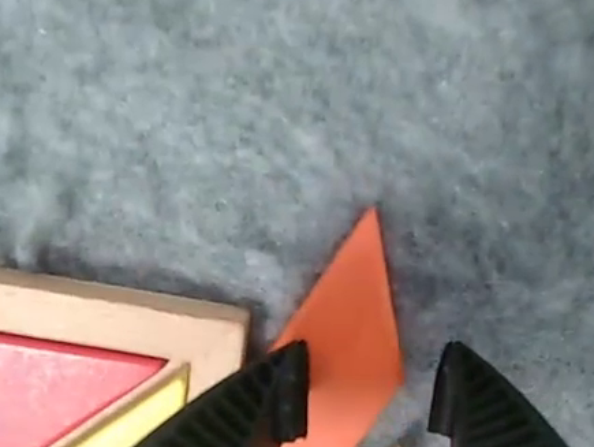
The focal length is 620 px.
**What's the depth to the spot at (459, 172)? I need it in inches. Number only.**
4.5

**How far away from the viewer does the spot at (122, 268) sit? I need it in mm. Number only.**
123

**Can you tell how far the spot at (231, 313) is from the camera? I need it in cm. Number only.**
11.8

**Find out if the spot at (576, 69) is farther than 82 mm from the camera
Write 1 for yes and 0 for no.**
1

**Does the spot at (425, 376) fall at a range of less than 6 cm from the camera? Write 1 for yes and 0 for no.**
0

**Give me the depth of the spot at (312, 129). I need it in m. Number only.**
0.114

